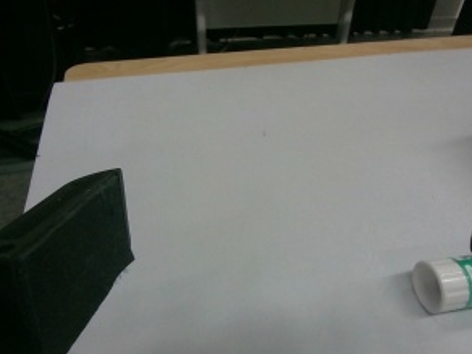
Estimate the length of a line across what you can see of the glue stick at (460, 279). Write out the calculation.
Real size ≈ 2.4 cm
Opposite edges: (457, 257), (465, 308)
Size in pixels = √((465 − 457)² + (308 − 257)²) = 52 px
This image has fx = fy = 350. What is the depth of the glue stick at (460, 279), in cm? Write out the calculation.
Depth = focal length × real size / size in pixels = 350 × 2.4 / 52 = 16.2 cm
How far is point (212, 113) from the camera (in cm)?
32.2
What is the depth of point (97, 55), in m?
1.816
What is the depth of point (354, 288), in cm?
18.9
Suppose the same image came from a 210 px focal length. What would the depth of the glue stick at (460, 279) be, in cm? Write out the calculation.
Depth = focal length × real size / size in pixels = 210 × 2.4 / 52 = 9.7 cm
